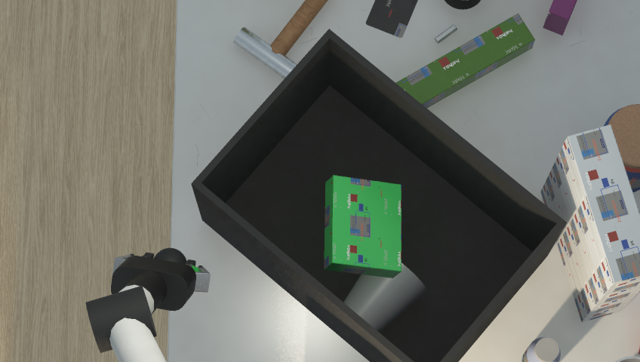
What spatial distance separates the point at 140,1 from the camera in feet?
10.949

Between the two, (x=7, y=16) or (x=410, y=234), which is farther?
(x=7, y=16)

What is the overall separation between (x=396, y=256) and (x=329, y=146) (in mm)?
220

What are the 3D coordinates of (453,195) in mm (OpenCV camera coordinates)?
(178, 20, 2637)

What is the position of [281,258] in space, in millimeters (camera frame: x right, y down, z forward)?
(-47, 94, 2399)

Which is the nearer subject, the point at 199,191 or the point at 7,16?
the point at 199,191

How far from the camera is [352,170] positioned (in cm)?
264.6

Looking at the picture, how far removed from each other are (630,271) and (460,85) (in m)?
0.449

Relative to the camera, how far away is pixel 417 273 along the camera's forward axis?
8.577ft

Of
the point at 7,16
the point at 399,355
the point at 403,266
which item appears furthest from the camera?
the point at 7,16

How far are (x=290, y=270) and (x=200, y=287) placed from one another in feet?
0.380

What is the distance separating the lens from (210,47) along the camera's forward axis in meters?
2.688

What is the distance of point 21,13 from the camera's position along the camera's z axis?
3.334 m

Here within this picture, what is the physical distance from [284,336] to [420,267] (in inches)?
7.96

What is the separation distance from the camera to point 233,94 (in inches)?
105.23

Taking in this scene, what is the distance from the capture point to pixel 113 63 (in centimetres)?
331.3

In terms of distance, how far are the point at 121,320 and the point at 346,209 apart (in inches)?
18.00

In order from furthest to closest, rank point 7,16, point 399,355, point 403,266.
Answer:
point 7,16
point 403,266
point 399,355

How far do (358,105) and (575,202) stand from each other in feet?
1.228

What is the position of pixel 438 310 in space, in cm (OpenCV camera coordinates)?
(15.5, 17.0, 260.3)

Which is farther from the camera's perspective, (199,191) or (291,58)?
(291,58)

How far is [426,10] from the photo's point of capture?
2698mm

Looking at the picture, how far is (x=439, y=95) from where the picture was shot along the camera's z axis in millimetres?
2636
